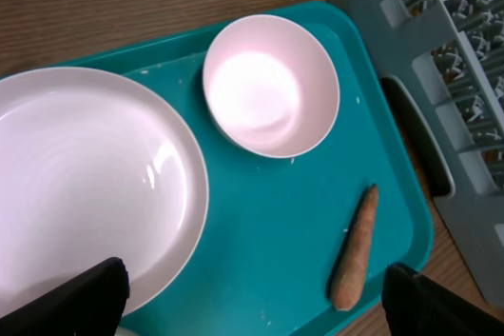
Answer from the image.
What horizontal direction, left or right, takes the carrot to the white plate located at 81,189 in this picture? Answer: Left
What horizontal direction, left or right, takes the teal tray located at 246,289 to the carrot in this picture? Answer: Right
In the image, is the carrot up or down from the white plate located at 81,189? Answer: Down
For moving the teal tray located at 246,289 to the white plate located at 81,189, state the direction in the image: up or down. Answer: Up
